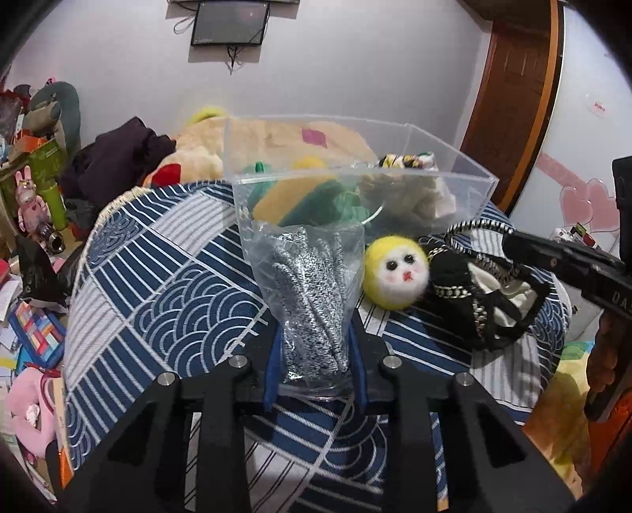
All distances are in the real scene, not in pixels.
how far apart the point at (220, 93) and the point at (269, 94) 11.8 inches
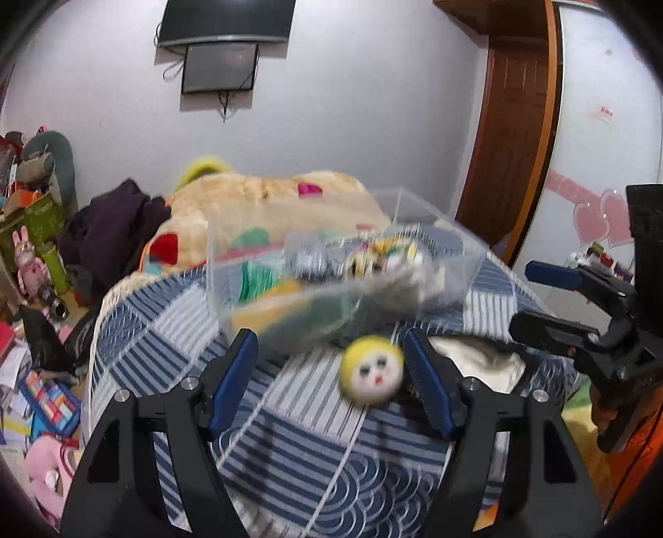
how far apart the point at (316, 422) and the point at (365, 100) 69.4 inches
